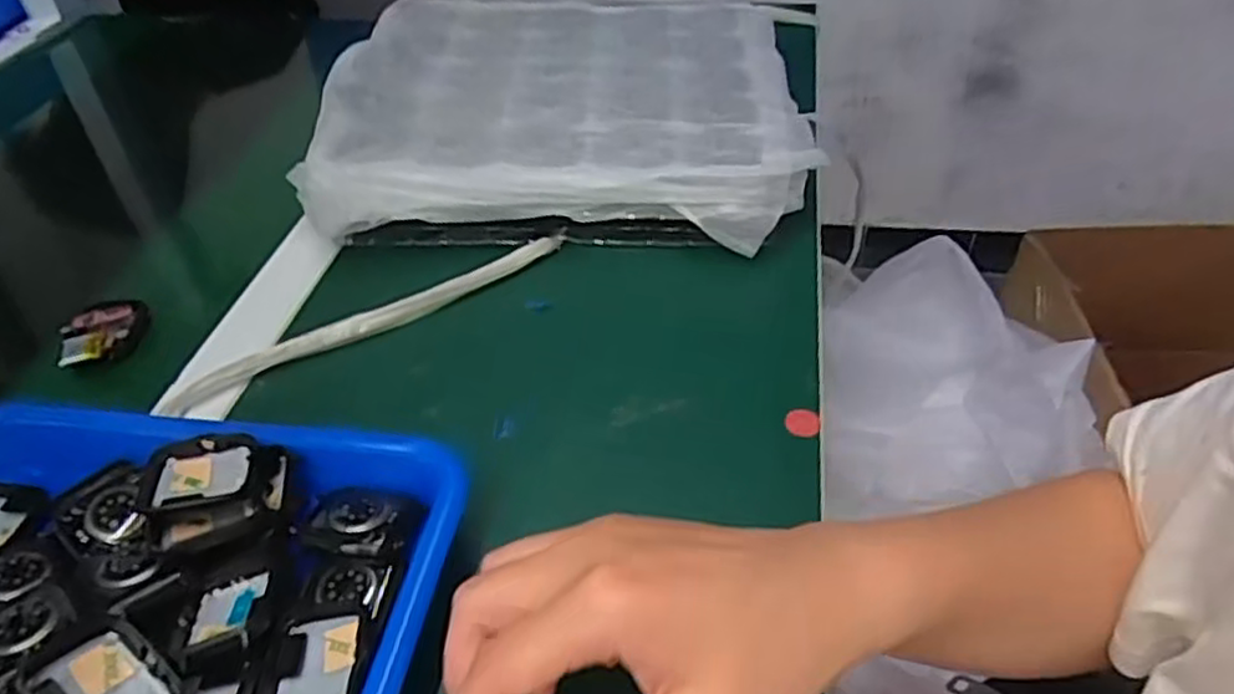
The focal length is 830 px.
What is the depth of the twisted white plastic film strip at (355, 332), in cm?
44.5
